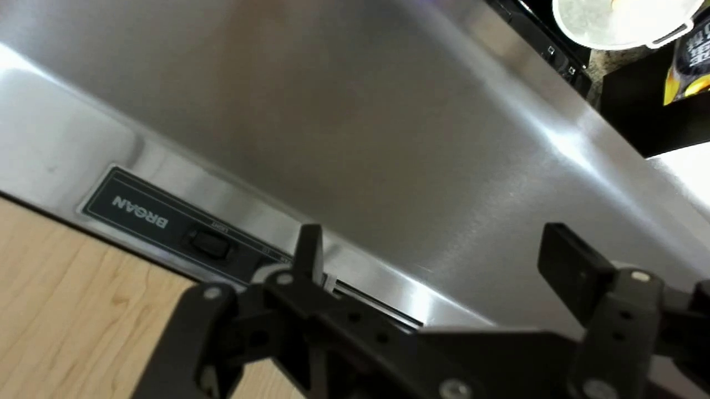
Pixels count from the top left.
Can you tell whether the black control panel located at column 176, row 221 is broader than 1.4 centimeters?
yep
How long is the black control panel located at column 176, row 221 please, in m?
0.101 meters
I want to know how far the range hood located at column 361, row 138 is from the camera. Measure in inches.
8.7 inches
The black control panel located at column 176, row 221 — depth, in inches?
9.3 inches
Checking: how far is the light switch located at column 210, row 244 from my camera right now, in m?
0.241 meters
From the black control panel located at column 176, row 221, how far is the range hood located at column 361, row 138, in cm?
11.8 centimeters
